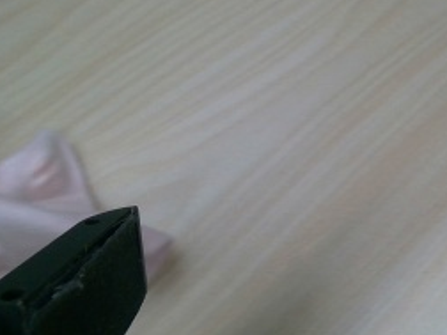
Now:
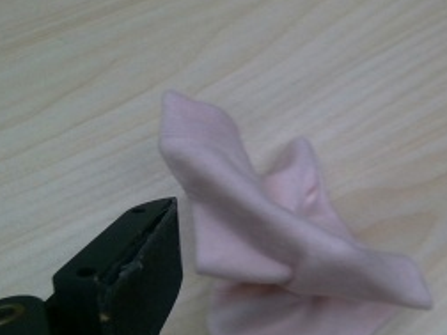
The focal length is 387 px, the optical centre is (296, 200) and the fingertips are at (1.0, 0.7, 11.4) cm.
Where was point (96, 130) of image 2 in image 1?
out of view
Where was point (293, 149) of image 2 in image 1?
[32, 139]
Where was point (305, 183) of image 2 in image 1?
[31, 166]
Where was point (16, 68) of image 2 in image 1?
out of view
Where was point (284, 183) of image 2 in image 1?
[4, 170]
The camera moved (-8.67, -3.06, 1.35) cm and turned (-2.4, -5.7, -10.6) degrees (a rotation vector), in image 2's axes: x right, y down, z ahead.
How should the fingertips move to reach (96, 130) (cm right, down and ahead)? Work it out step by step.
Same point in image 1: out of view, so can't triangulate
Depth by eye ≈ 16.9 cm
Right of the camera = (x - centre x) * depth / focal length = (96 - 296) * 16.9 / 387 = -8.7 cm
Down from the camera = (y - centre y) * depth / focal length = (130 - 200) * 16.9 / 387 = -3.1 cm
From the fingertips = (right, down, depth) - fingertips = (-8.7, -3.1, 16.9) - (1.0, 0.7, 11.4) = (-9.7, -3.8, 5.5) cm
Between the fingers? no
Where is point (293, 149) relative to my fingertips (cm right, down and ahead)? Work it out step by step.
Same point in image 1: (32, 139)
Lens distortion: small
With the camera's turn undone = (32, 139) rotated by (2.4, 5.7, 10.6) degrees = (99, 84)
Disparity in x = 99 - 293 = -194 px
Pixels from centre = 99 - 296 = -197 px
Depth = (focal length * move right - pixels from centre * move ahead) / disparity = (387 * (-8.67) - (-197) * 1.35) / (-194) = (-3355.29 - (-265.95)) / (-194) = -3089.34 / (-194) = 15.9 cm
Right of the camera = (x - centre x) * depth / focal length = (293 - 296) * 15.9 / 387 = -0.1 cm
Down from the camera = (y - centre y) * depth / focal length = (149 - 200) * 15.9 / 387 = -2.1 cm
From the fingertips = (right, down, depth) - fingertips = (-0.1, -2.1, 15.9) - (1.0, 0.7, 11.4) = (-1.1, -2.8, 4.5) cm
Between the fingers? no
